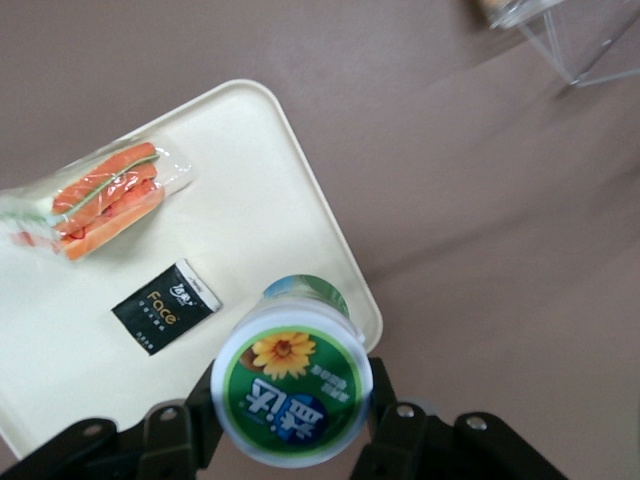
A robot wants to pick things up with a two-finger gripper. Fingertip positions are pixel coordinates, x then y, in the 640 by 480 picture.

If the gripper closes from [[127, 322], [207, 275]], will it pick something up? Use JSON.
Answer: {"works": true}

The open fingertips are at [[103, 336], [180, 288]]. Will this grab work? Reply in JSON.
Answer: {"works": false, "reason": "finger_hits_object"}

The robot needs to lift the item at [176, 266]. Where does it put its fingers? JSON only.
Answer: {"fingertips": [[158, 264], [214, 321]]}

